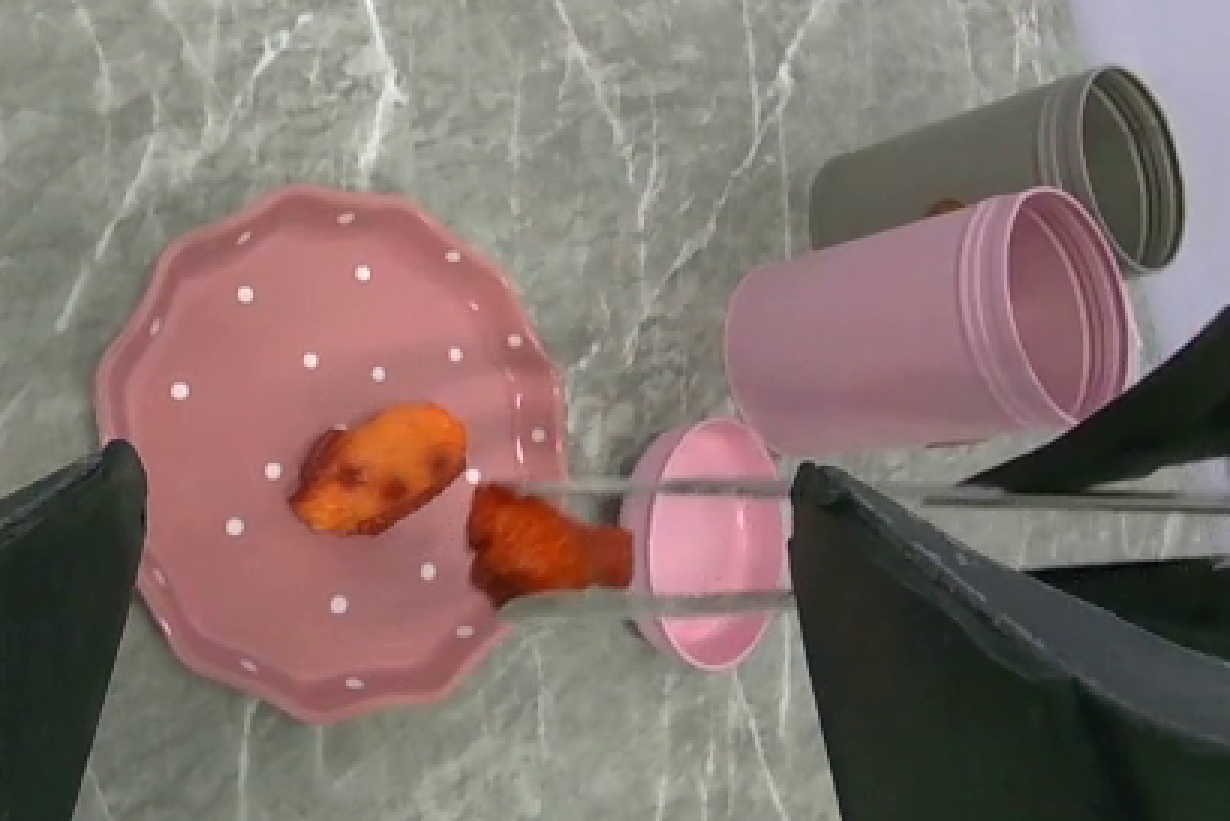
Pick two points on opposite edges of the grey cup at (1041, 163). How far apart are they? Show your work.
Physical size ~ 15.4 cm
Edges: (870, 147), (1181, 176)
Apparent size = sqrt((1181 - 870)**2 + (176 - 147)**2) = 312 px
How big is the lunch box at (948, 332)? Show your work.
Physical size ~ 18.8 cm
Edges: (728, 383), (1130, 290)
Apparent size = sqrt((1130 - 728)**2 + (383 - 290)**2) = 413 px
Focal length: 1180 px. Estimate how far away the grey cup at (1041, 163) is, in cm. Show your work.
Depth = focal length * physical size / apparent size = 1180 * 15.4 / 312 = 58.2 cm
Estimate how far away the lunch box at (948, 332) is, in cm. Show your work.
Depth = focal length * physical size / apparent size = 1180 * 18.8 / 413 = 53.7 cm
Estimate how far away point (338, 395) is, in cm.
45.0
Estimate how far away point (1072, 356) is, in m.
0.546
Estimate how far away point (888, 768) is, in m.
0.111
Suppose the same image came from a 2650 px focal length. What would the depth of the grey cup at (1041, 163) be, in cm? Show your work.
Depth = focal length * physical size / apparent size = 2650 * 15.4 / 312 = 130.8 cm
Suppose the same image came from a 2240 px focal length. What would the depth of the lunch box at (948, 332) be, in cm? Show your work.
Depth = focal length * physical size / apparent size = 2240 * 18.8 / 413 = 102.0 cm
